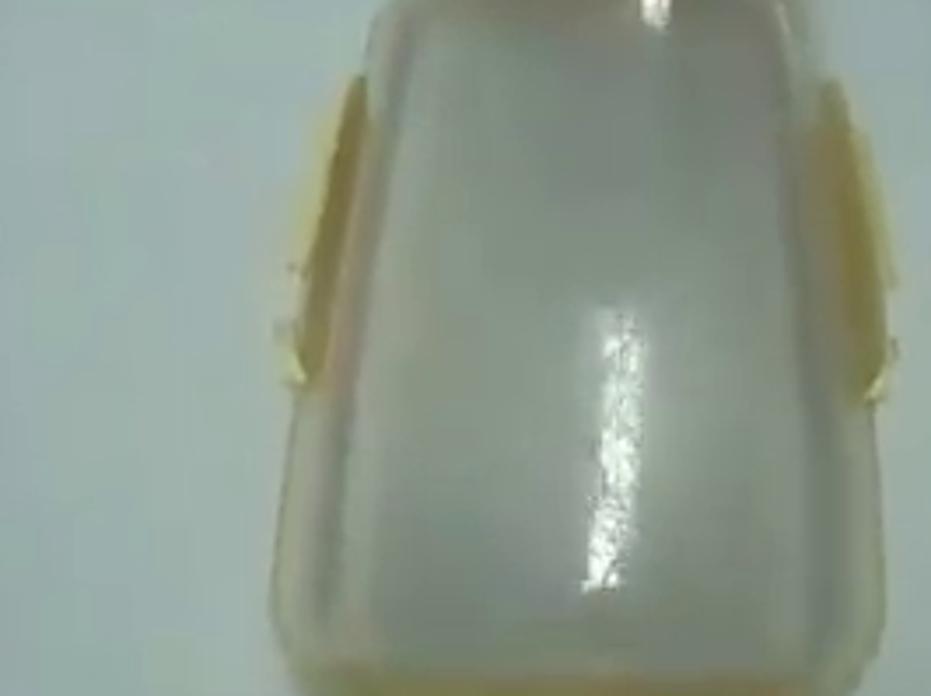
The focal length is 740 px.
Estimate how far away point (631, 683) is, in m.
0.119
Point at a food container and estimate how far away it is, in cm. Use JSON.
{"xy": [593, 348], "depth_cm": 13.9}
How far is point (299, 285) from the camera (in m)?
0.143
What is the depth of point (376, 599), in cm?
12.3
